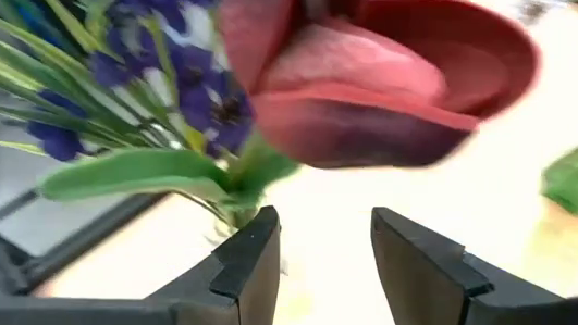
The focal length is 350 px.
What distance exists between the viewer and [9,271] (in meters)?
0.360

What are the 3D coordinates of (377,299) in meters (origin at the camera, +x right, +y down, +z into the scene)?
(0.081, 0.126, 0.321)

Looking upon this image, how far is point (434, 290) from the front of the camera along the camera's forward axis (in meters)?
0.067

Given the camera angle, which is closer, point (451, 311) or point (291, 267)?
point (451, 311)

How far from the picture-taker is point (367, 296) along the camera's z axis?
1.064 feet

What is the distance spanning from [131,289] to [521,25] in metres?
0.654

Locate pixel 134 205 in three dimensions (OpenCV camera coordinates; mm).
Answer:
(-180, 51, 411)

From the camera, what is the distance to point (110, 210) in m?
0.416

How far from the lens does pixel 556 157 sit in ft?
1.287

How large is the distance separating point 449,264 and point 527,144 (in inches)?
16.66

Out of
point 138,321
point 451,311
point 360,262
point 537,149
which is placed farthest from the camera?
point 537,149

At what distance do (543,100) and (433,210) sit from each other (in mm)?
230

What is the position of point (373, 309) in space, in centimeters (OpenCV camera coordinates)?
(7.7, 13.3, 31.6)

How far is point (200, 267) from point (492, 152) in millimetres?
425

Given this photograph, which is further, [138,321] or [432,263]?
[432,263]

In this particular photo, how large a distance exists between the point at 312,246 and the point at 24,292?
298 millimetres

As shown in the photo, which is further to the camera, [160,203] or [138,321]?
[160,203]

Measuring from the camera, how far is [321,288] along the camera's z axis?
1.094 ft

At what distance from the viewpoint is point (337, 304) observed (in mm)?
323

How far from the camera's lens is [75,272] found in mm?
374

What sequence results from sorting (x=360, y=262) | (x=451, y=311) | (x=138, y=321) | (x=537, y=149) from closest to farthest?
1. (x=138, y=321)
2. (x=451, y=311)
3. (x=360, y=262)
4. (x=537, y=149)

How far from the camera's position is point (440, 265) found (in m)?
0.067

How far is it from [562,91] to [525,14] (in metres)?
0.184
